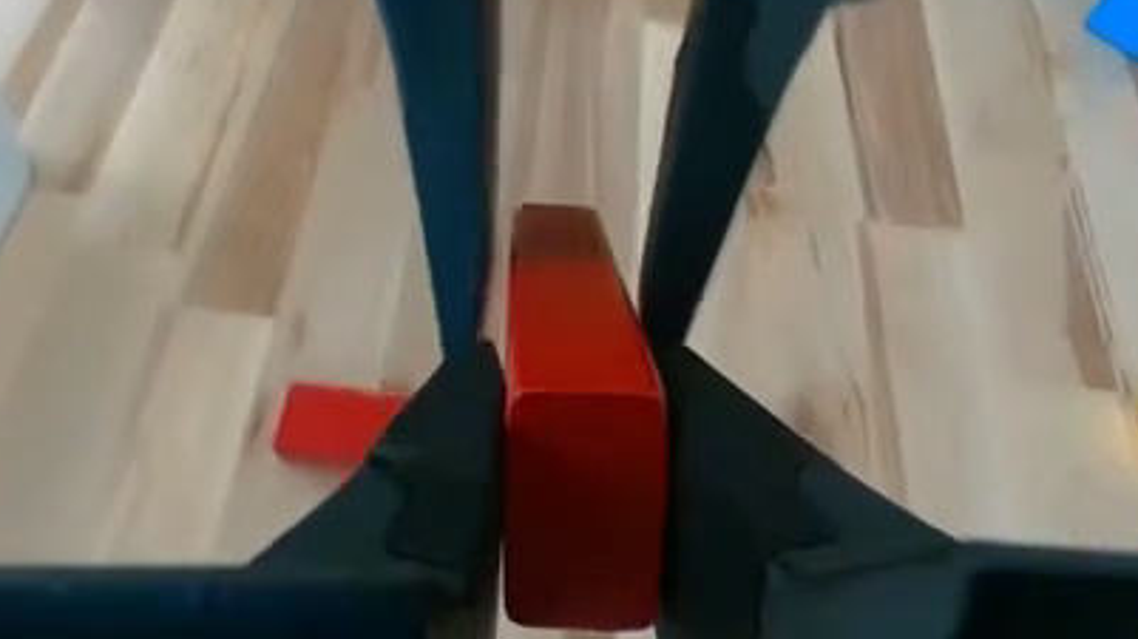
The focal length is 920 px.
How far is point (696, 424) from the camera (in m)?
0.08
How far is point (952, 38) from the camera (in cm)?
42.5
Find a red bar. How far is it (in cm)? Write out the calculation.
Pixel: (586, 404)
Opposite edges: (505, 416), (661, 419)
Apparent span = sqrt((661 - 505)**2 + (419 - 416)**2) = 156 px
Actual span ~ 1.4 cm
Depth = focal length * actual span / apparent span = 920 * 1.4 / 156 = 8.3 cm
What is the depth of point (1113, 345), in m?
0.34
